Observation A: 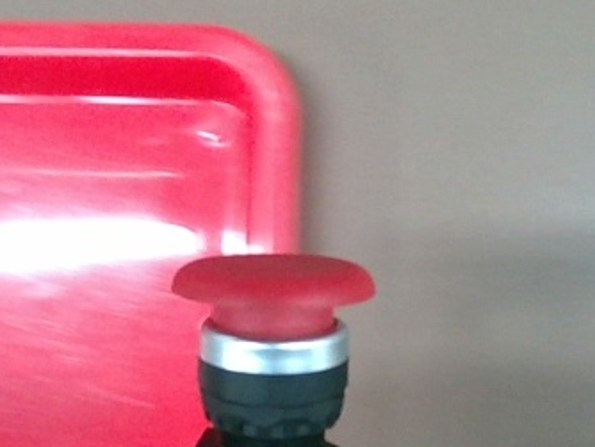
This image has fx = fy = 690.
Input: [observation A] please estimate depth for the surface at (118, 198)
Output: 31.3 cm
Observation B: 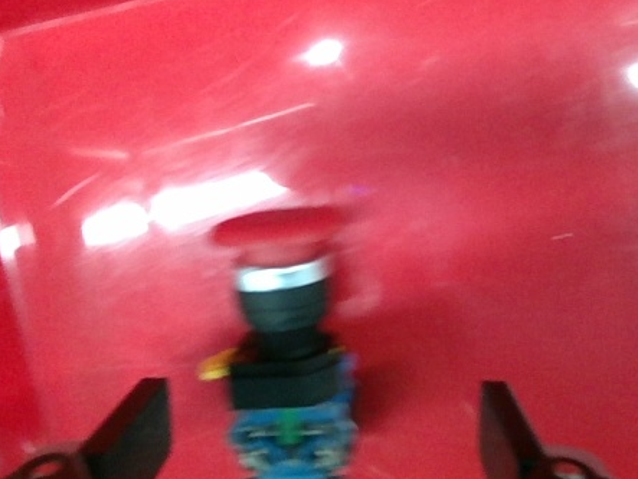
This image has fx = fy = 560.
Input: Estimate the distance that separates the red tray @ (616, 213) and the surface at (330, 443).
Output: 11.4 cm
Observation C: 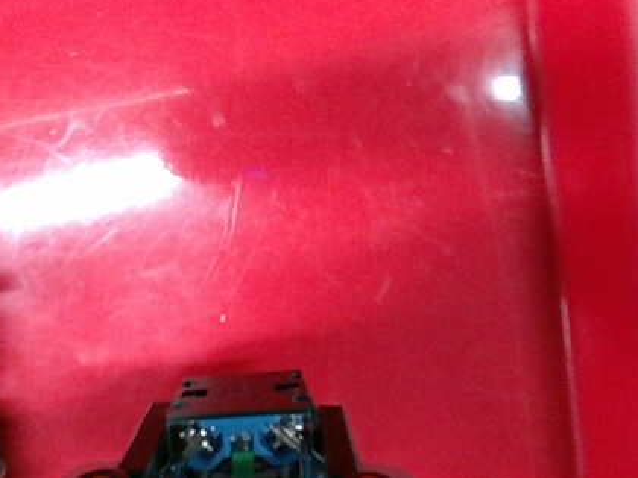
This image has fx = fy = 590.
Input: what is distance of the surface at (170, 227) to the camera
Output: 16.9 cm
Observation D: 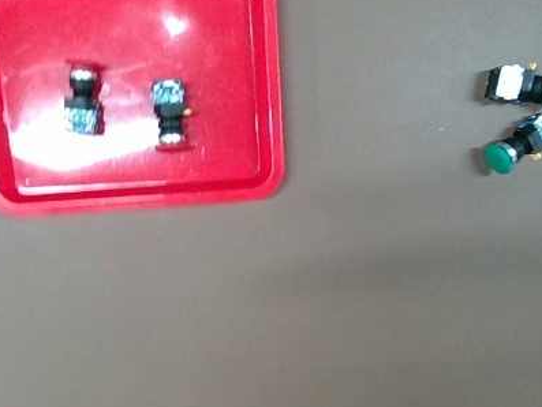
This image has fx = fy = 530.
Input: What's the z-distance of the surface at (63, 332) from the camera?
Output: 61.7 cm
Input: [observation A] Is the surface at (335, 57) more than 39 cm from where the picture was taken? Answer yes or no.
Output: no
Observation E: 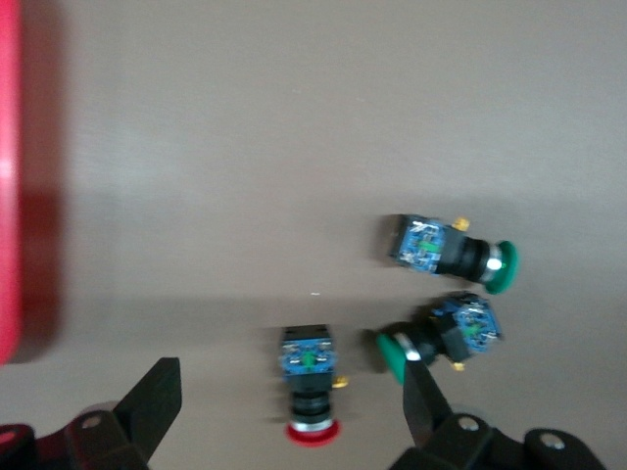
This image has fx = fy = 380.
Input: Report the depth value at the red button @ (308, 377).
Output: 25.1 cm
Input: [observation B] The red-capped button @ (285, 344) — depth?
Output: 16.5 cm
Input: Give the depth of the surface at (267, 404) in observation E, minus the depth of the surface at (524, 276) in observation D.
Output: -38.8 cm
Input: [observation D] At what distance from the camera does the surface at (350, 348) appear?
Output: 65.6 cm
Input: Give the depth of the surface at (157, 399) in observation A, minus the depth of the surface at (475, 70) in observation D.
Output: -33.3 cm
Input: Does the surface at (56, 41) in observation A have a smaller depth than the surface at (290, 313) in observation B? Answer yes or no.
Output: no
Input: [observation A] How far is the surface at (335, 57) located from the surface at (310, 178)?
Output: 5.5 cm
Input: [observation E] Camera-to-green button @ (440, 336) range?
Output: 25.7 cm
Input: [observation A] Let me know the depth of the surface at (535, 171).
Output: 30.6 cm
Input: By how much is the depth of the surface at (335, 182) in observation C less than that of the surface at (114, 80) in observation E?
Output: 7.9 cm
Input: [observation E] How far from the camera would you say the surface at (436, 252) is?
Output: 24.7 cm
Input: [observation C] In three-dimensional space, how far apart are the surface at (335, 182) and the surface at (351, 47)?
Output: 3.8 cm
